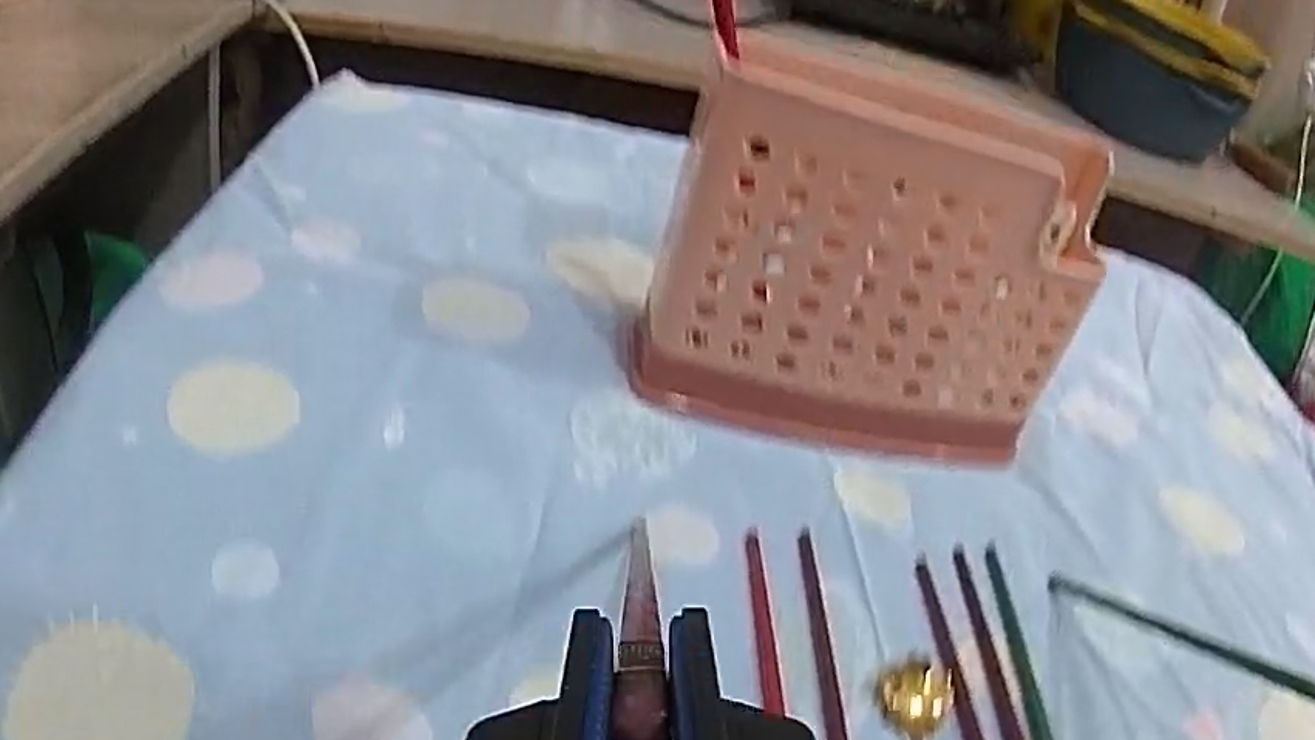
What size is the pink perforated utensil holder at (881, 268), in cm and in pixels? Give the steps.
Physical size ≈ 16.5 cm
Edges: (829, 444), (932, 73)
Size in pixels = √((932 - 829)² + (444 - 73)²) = 385 px
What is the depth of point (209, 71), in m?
0.68
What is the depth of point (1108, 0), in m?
0.80
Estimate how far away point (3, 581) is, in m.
0.26
